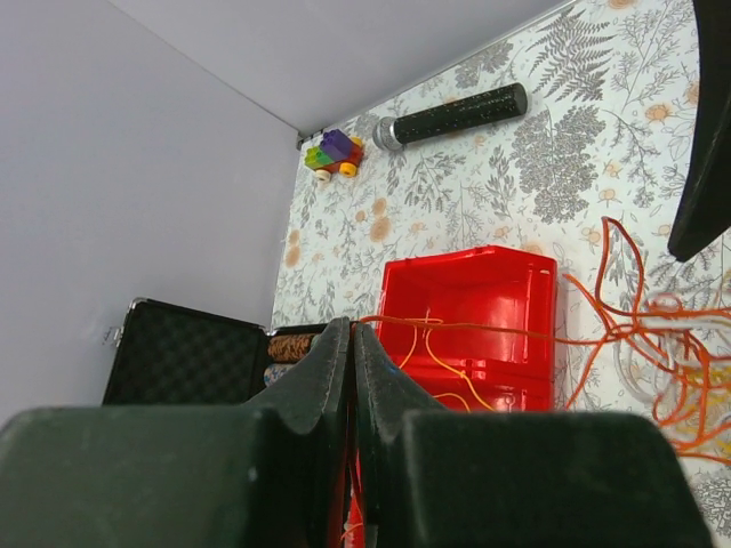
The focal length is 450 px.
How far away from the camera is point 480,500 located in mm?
30

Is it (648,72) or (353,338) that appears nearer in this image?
(353,338)

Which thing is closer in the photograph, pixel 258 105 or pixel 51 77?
pixel 51 77

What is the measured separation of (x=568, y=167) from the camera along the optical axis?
494 millimetres

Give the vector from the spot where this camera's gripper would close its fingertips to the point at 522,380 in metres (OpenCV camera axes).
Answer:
(0.152, 0.075, 0.256)

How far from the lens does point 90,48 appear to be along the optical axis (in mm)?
651

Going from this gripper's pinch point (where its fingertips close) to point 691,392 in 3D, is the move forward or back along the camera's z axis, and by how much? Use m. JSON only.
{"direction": "forward", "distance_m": 0.210}

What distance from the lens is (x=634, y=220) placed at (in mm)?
429

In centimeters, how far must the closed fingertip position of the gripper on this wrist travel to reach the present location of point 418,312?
40.7

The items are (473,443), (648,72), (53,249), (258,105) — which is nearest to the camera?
(473,443)

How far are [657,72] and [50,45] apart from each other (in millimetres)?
758

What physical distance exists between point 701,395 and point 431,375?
22.0 centimetres

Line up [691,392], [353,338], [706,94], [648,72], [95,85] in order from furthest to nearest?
[95,85] → [648,72] → [691,392] → [706,94] → [353,338]

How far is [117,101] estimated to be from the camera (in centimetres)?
67.0

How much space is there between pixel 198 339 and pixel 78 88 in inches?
15.65

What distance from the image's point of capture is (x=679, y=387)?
14.40 inches

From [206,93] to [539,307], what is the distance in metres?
0.67

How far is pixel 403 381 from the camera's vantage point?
92mm

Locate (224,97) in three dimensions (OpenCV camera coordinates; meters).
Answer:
(-0.240, -0.329, 0.811)

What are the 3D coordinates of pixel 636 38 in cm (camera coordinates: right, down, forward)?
(30.7, -26.3, 48.5)

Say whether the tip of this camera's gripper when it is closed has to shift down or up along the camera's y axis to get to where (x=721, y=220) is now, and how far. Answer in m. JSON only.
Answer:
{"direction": "up", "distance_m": 0.042}

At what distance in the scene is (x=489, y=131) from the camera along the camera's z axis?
585mm

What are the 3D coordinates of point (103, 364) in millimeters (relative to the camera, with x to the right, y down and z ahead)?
(-347, 119, 609)

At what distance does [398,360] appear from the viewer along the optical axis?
47.3cm

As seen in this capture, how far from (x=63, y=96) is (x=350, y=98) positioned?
453 millimetres

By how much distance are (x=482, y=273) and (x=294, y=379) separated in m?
0.42
